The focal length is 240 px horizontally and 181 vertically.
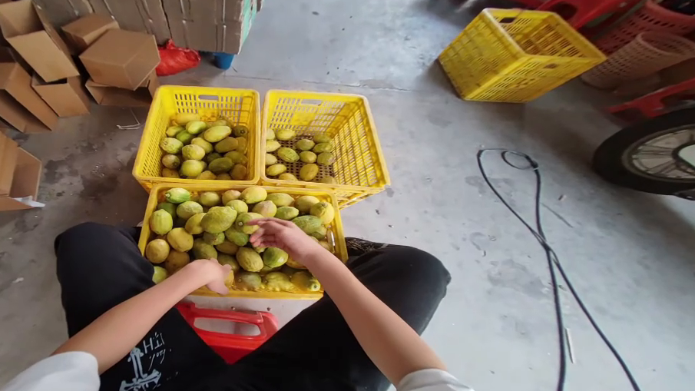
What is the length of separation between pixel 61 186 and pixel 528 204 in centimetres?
185.9

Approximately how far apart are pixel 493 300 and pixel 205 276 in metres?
1.047

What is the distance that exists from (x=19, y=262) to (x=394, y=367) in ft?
3.516

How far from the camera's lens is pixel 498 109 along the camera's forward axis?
5.810ft

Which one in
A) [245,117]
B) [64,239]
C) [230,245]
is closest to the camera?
[64,239]

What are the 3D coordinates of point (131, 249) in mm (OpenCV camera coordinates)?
(-324, 116, 282)

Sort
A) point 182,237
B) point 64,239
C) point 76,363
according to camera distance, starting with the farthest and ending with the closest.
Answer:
point 182,237 → point 64,239 → point 76,363

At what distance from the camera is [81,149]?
2.072ft

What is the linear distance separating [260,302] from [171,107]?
934 mm

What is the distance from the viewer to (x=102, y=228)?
0.821 ft

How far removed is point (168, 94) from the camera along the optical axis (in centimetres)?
65.3

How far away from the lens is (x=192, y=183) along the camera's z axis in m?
0.540

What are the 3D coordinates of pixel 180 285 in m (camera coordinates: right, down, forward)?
(-0.208, 0.165, 0.262)

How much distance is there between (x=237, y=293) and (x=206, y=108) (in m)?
0.817

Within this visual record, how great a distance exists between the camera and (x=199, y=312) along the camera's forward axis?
1.685ft

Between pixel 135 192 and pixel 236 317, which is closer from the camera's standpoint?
pixel 236 317

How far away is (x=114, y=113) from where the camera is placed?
74.9 centimetres

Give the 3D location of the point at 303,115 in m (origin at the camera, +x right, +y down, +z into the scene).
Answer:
(-0.155, -0.404, 0.972)

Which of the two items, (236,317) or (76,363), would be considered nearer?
(76,363)

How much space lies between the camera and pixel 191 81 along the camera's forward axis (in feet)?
3.431

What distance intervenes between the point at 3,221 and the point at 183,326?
36.78 inches

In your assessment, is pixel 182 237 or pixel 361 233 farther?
pixel 361 233

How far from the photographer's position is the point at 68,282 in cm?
19.2
